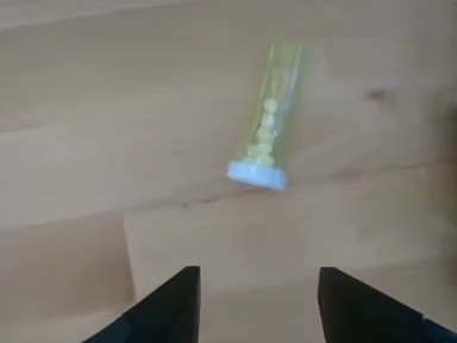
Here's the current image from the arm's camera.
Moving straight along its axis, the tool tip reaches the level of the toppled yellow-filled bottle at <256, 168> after 3 in.
